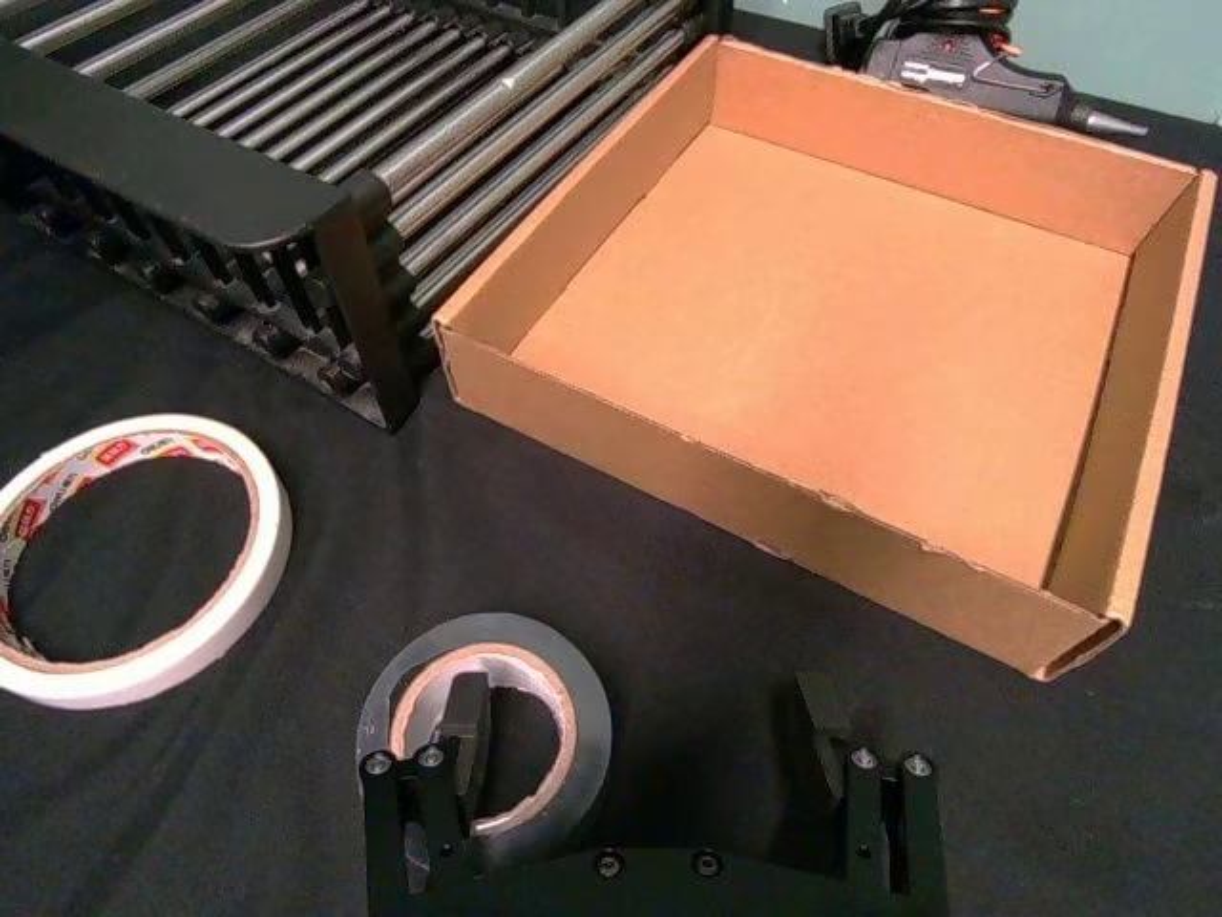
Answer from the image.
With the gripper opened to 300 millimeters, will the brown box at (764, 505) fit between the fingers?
Yes.
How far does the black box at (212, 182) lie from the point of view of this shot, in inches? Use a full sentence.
The distance from the camera to the black box at (212, 182) is 7.4 inches.
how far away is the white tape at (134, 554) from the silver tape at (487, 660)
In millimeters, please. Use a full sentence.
The silver tape at (487, 660) and the white tape at (134, 554) sit about 123 millimeters from each other.
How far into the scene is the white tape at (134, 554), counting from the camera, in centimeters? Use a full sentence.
The range from the camera to the white tape at (134, 554) is 22.9 centimeters.
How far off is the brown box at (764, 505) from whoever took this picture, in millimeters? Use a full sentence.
The brown box at (764, 505) has a depth from the camera of 208 millimeters.
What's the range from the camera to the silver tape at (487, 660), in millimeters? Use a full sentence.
The silver tape at (487, 660) lies at roughly 193 millimeters from the camera.
